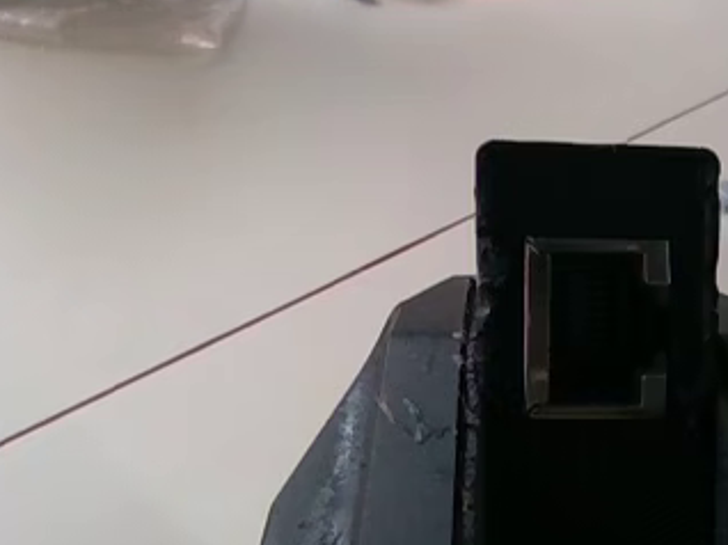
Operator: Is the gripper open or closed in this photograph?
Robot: This cannot be determined with certainty, as the full set of jaws is not clearly visible.
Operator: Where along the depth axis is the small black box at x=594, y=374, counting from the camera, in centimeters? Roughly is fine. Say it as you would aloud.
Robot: seven centimetres
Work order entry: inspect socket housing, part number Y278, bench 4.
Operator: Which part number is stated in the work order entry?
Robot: Part number Y278.
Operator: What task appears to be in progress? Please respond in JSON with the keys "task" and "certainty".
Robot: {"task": "possibly handling or positioning a black part that has a socket resembling a network port", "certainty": "low"}
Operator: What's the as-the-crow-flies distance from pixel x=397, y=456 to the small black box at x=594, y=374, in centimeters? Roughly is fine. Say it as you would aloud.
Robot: two centimetres
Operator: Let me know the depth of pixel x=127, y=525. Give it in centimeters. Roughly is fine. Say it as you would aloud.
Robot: seventeen centimetres
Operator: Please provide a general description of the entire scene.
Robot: A black object with a rectangular, metal-edged socket stands in front of a scuffed, dark angular part on the right side of the view. A thin, dark reddish line runs diagonally across a plain, pale surface and passes behind the black object. Part of a translucent, plastic-like item is visible at the upper left.
